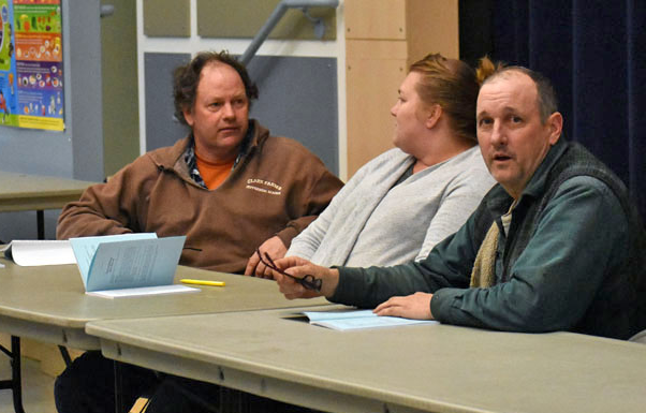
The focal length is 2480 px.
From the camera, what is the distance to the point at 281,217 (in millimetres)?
6439

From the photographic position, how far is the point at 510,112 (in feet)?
14.7

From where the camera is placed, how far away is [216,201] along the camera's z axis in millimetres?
6407

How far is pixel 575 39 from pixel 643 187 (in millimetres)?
655

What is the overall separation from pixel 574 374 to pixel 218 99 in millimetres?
2963

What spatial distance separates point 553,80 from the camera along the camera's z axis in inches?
390

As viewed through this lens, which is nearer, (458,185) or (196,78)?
(458,185)

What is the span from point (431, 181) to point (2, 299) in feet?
3.45

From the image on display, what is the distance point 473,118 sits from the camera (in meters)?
5.51

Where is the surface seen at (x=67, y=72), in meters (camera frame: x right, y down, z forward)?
(-0.95, -0.50, 9.18)

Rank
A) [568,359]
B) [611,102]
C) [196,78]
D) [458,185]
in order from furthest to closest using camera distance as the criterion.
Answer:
1. [611,102]
2. [196,78]
3. [458,185]
4. [568,359]

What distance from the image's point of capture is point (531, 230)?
4.40 metres

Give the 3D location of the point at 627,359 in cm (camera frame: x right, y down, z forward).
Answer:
(46, 23, 377)

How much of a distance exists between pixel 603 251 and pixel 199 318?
82 centimetres

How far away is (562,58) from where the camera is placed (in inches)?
388

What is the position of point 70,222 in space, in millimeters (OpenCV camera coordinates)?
(-659, 42, 6451)

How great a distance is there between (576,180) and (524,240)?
24cm

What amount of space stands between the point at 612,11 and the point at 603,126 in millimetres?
448

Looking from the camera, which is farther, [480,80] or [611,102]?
[611,102]

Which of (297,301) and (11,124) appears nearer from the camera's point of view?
(297,301)

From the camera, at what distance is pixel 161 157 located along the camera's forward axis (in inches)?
258

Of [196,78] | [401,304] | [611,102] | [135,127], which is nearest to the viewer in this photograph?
[401,304]

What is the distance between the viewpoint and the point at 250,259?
20.2 ft
